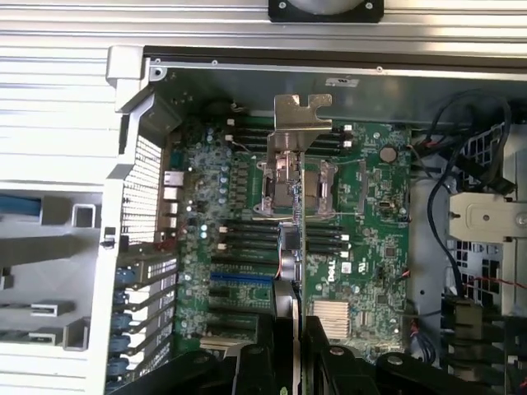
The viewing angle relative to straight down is 9°.
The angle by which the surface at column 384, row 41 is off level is 0°.
